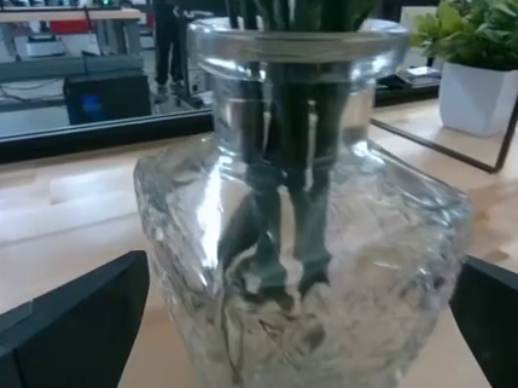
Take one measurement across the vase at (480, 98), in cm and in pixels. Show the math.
Physical size: about 6.7 cm
Edges: (477, 136), (483, 69)
Apparent size = sqrt((483 - 477)^2 + (136 - 69)^2) = 67 px
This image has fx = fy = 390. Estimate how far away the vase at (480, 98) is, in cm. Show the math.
Distance = focal length * physical size / apparent size = 390 * 6.7 / 67 = 39.0 cm
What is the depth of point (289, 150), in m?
0.08
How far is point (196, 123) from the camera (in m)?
0.40
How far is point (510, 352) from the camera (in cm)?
8.2
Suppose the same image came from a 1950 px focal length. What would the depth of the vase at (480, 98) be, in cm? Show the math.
Distance = focal length * physical size / apparent size = 1950 * 6.7 / 67 = 195.0 cm
